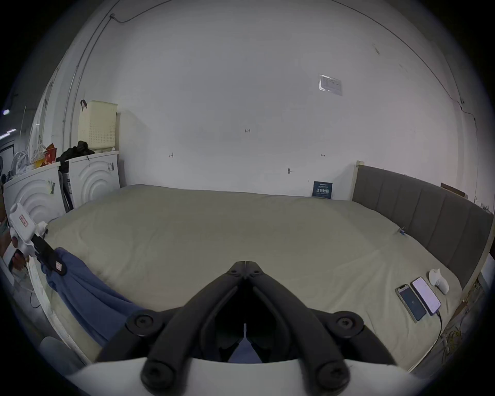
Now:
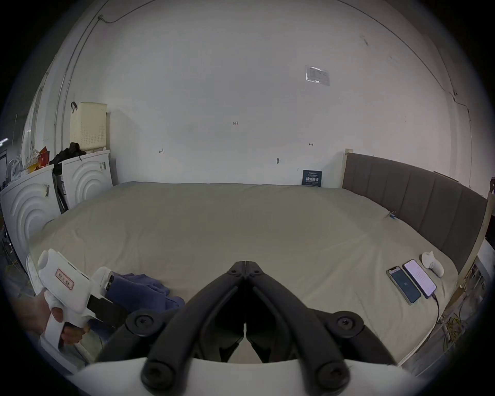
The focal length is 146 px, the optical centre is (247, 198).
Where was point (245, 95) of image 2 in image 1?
[258, 102]
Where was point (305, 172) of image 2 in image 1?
[315, 183]
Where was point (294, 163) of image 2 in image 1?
[304, 173]
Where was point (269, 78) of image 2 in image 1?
[283, 87]
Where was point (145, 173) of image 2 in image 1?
[153, 176]
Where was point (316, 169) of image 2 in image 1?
[327, 181]
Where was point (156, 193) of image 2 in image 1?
[164, 198]
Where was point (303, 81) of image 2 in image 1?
[314, 90]
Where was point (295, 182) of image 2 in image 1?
[305, 193]
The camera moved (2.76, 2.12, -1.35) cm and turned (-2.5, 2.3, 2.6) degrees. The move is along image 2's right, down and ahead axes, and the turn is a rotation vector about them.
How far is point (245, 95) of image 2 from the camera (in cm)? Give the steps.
Match in image 1: (258, 102)
Lens distortion: too large to triangulate
Depth ≈ 92.7 cm
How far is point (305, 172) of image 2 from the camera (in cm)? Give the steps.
Match in image 1: (315, 183)
Lens distortion: too large to triangulate
Depth ≈ 112.6 cm
